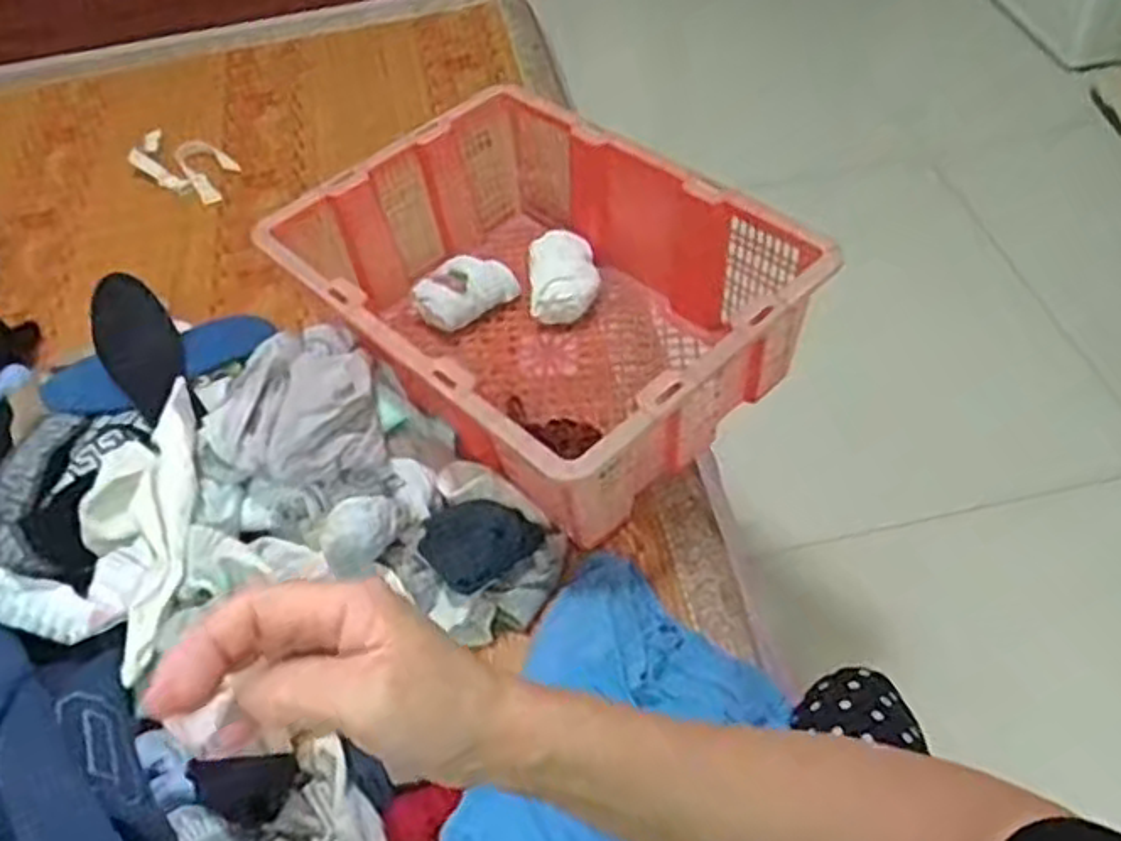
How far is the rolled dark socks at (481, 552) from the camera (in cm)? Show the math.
Endpoints: (439, 578), (521, 512)
Actual size ≈ 8.7 cm
Size in pixels = √((521 - 439)² + (578 - 512)²) = 105 px
Focal length ≈ 940 px
Depth = focal length × actual size / size in pixels = 940 × 8.7 / 105 = 77.9 cm
